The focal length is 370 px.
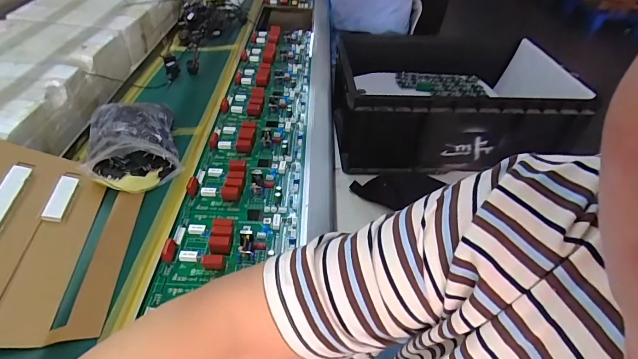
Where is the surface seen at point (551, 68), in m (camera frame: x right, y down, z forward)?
(0.620, -0.297, 0.984)

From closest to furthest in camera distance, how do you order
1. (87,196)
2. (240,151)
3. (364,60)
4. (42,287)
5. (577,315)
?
(577,315), (42,287), (87,196), (240,151), (364,60)

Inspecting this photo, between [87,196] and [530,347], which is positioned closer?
[530,347]

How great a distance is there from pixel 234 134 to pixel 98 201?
0.245m

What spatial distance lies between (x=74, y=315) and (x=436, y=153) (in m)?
0.808

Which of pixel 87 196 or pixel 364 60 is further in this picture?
pixel 364 60

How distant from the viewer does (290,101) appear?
76.5 cm

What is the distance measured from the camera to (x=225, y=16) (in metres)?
1.059

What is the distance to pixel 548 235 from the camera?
0.205 m

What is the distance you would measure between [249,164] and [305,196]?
0.406 ft

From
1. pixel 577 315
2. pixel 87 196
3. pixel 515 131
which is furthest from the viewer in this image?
pixel 515 131

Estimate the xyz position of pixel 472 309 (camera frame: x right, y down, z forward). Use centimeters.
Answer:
(9.1, 7.8, 21.9)

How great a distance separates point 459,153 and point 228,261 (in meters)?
0.689

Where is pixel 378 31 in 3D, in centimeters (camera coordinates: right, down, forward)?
(19.8, -49.1, 122.1)

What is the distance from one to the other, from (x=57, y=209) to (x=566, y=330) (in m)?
0.561

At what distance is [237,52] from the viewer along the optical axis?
36.43 inches

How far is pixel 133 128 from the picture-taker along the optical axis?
22.61 inches

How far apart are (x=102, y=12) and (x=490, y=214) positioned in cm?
103.2

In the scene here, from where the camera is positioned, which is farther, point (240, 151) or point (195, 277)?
point (240, 151)

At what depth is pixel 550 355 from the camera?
194 millimetres

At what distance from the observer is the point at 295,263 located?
0.277 metres

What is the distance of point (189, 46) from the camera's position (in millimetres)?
898

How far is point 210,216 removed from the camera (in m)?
0.533
